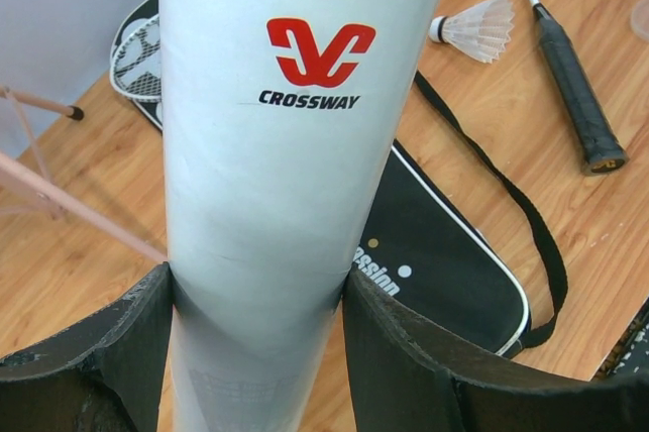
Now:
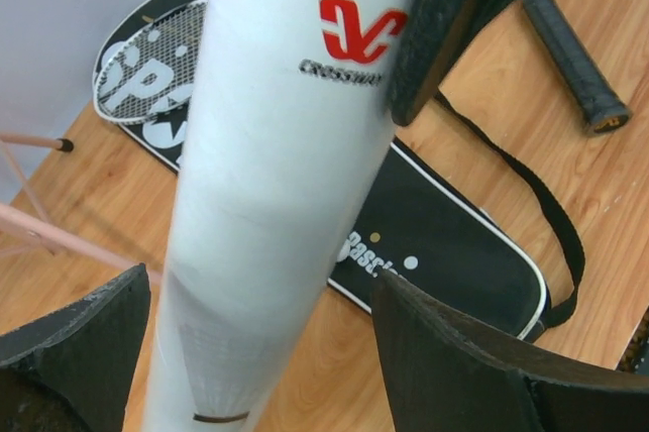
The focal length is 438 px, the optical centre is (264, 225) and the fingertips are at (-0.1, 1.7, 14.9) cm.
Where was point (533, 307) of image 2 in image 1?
[514, 327]
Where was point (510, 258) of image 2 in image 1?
[498, 278]
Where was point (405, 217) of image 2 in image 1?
[403, 227]
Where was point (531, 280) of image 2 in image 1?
[515, 300]
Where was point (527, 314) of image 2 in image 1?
[508, 333]
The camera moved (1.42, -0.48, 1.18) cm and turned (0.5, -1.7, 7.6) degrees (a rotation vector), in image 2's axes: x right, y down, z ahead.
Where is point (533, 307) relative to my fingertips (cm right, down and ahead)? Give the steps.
Match in image 1: (514, 327)
Lens distortion: small, but the point shifts too little to triangulate reliably
Depth: about 29.4 cm
Right of the camera: about 18.3 cm
Down from the camera: about 5.6 cm
Offset = (right, down, depth) - fingertips = (18.3, 5.6, 29.4) - (-0.1, 1.7, 14.9) = (18.4, 3.9, 14.5) cm
Is that point where the fingertips would close? no
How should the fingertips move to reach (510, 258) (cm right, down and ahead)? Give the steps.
Match in image 1: (498, 278)
Lens distortion: small
Without the rotation = (498, 278) rotated by (-0.5, 1.7, -7.6) degrees = (520, 250)
Shift in x = 520 - 510 = 10 px
Pixels from centre = 520 - 264 = 256 px
Depth = (focal length * move right - pixels from centre * move ahead) / shift = (438 * 1.42 - 256 * 1.18) / 10 = (621.96 - 302.08) / 10 = 319.88 / 10 = 32.0 cm
Right of the camera: about 18.2 cm
Down from the camera: about 2.5 cm
Offset = (right, down, depth) - fingertips = (18.2, 2.5, 32.0) - (-0.1, 1.7, 14.9) = (18.3, 0.8, 17.1) cm
Is that point where the fingertips would close? no
